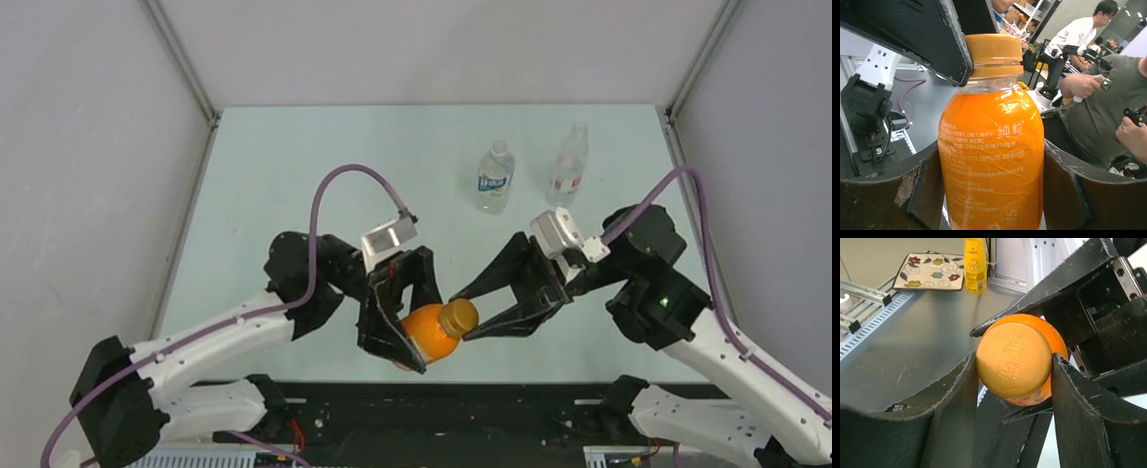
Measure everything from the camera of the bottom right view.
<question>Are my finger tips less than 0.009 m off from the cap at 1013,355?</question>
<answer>nope</answer>
